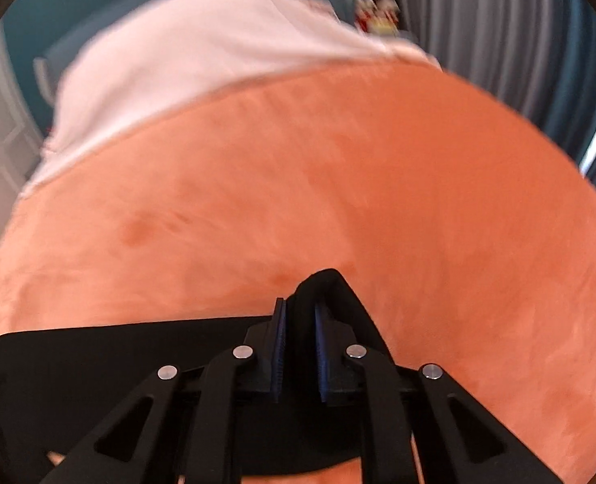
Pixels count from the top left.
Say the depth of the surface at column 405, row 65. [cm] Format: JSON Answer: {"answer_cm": 55.3}
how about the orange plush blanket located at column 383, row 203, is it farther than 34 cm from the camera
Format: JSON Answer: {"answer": false}
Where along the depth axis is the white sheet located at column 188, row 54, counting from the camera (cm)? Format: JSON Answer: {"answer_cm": 46.8}
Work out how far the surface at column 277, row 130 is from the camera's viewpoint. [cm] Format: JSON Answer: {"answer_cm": 36.0}
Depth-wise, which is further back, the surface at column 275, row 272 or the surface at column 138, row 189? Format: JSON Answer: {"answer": "surface at column 138, row 189"}
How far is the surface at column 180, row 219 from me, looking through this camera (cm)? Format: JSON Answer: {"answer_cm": 27.1}
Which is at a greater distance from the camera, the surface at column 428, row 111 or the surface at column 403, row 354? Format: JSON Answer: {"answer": "surface at column 428, row 111"}
